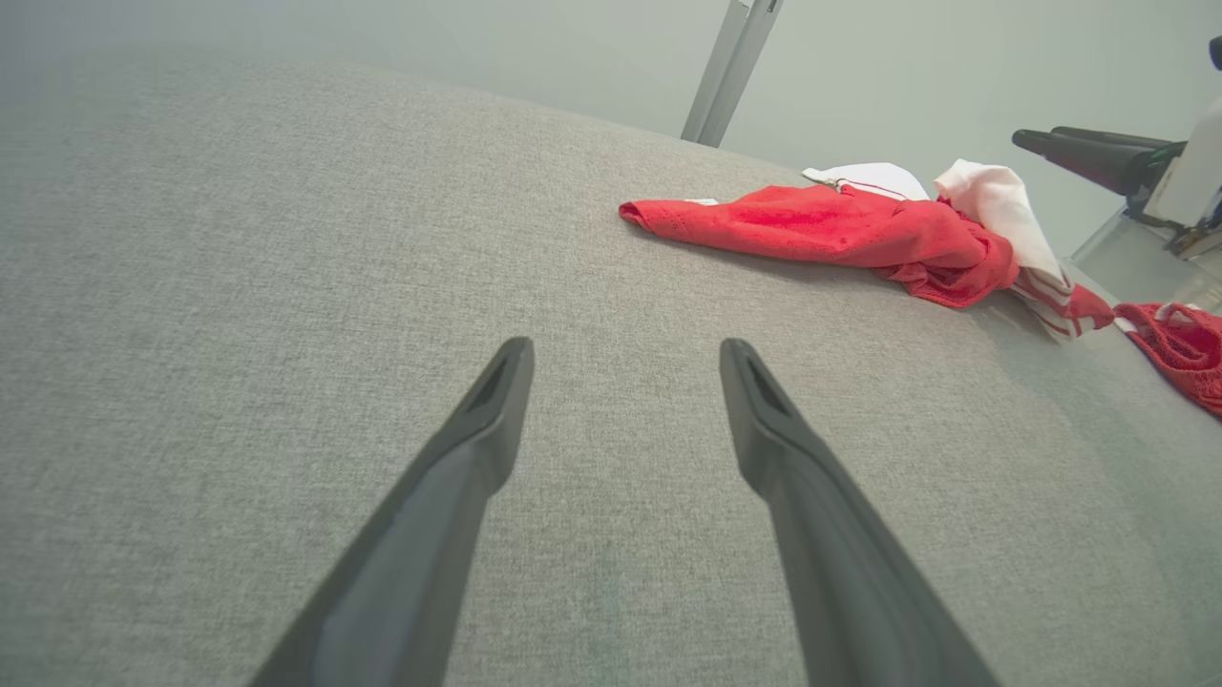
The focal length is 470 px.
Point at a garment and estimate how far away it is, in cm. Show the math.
Pixel: (981, 189)
Endpoints: (958, 161), (1092, 330)
Size in the image = sqrt((1092 - 958)^2 + (330 - 161)^2) = 216 px
Physical size: about 16.5 cm
Distance from the camera = focal length * physical size / size in the image = 470 * 16.5 / 216 = 35.9 cm
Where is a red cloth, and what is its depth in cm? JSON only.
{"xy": [854, 227], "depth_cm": 29.4}
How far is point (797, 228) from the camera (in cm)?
29.8
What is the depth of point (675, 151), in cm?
40.8
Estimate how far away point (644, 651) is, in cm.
14.2
